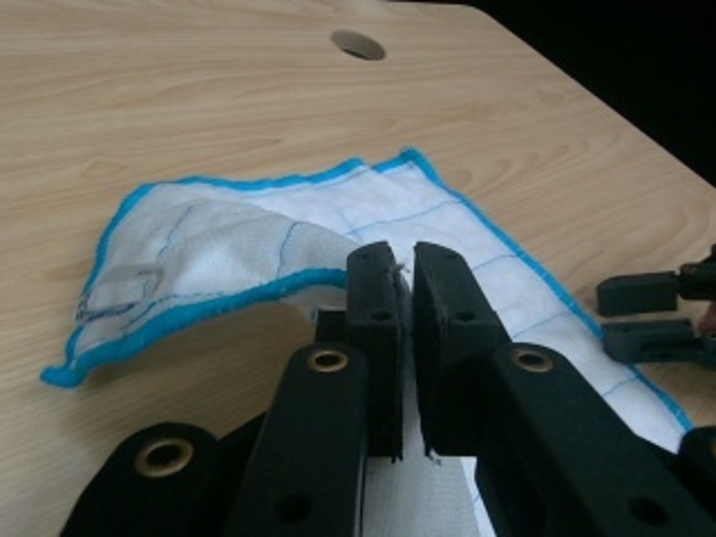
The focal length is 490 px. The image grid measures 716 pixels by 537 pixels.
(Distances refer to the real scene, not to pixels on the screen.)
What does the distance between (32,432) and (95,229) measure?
0.304ft

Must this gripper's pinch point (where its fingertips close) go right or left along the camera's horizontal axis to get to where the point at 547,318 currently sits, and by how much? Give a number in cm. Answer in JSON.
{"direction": "right", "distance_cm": 9.4}

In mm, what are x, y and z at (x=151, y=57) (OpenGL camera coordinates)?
(-135, 138, -314)

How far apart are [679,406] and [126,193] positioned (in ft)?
0.990

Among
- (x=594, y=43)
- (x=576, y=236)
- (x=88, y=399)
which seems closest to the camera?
(x=88, y=399)

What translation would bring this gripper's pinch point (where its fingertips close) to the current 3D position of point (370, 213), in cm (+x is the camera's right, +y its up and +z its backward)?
(-0.2, 3.8, -16.1)

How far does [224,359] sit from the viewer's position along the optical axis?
194mm

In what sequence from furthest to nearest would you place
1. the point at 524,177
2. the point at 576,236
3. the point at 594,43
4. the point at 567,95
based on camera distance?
the point at 594,43 → the point at 567,95 → the point at 524,177 → the point at 576,236

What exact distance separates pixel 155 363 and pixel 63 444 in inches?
1.54

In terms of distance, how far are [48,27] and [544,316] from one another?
347 mm

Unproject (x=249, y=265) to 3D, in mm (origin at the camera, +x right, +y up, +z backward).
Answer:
(-39, 1, -173)

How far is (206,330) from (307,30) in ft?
1.010

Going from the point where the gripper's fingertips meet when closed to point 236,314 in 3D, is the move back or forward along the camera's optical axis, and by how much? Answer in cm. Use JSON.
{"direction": "forward", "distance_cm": 9.5}

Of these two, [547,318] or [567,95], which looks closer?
[547,318]

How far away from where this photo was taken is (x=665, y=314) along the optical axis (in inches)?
11.88

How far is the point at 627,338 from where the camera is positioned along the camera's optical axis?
0.242 meters

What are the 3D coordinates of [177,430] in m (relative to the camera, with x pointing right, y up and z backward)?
(-0.023, -0.021, -0.061)

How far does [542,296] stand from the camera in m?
0.277

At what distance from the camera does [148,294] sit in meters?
0.170

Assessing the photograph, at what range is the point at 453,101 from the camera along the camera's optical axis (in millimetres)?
404

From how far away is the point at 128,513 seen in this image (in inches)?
1.94

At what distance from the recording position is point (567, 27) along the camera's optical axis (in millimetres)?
602

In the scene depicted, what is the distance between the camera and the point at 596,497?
4.8 centimetres

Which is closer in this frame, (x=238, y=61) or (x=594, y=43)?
(x=238, y=61)

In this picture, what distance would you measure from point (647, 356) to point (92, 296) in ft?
0.833

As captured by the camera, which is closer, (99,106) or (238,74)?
(99,106)

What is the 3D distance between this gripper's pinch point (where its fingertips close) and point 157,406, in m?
0.110
